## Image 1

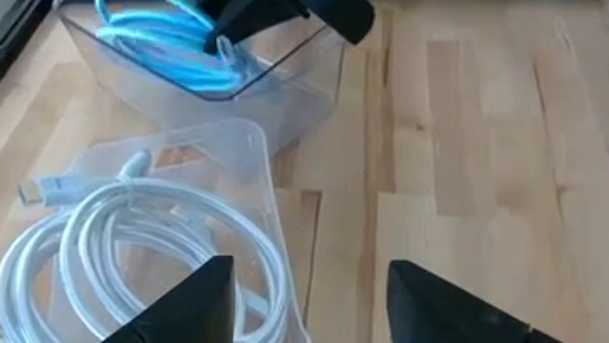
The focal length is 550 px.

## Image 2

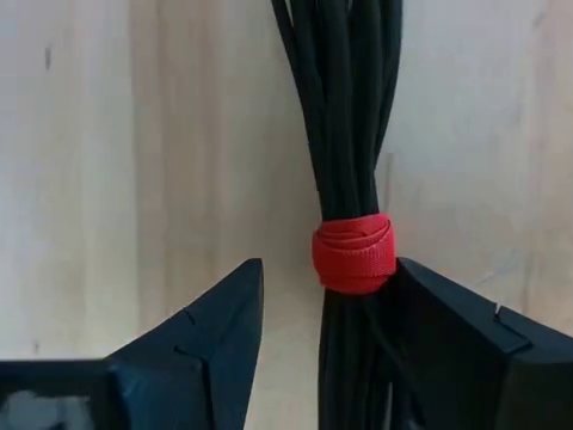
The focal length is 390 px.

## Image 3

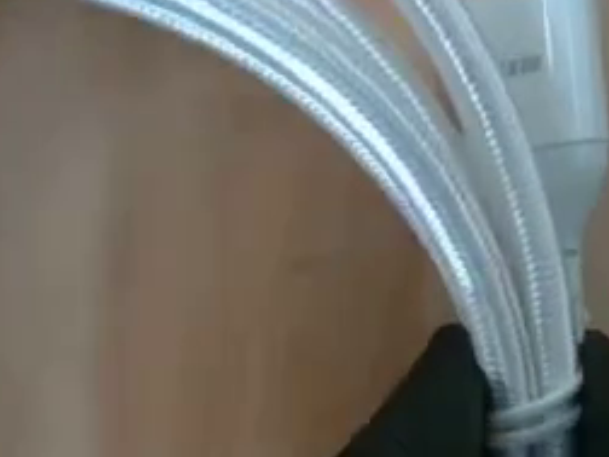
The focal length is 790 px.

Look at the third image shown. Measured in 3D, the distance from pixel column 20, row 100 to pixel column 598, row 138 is 7.4 cm.
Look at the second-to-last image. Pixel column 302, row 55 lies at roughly 10.3 cm from the camera.
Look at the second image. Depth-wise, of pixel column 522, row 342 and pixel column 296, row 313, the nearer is pixel column 522, row 342.
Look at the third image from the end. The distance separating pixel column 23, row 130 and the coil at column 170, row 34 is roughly 22.2 cm.
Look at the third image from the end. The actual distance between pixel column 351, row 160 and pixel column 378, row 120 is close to 5.5 cm.
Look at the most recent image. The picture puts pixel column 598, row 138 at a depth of 9.8 cm.
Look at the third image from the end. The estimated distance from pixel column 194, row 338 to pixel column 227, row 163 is 39.7 cm.
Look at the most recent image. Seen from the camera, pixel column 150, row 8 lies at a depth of 8.8 cm.
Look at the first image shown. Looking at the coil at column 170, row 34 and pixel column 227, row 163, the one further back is pixel column 227, row 163.
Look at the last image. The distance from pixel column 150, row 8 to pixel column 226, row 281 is 3.7 cm.
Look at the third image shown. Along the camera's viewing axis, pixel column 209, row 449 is 10.9 cm out.
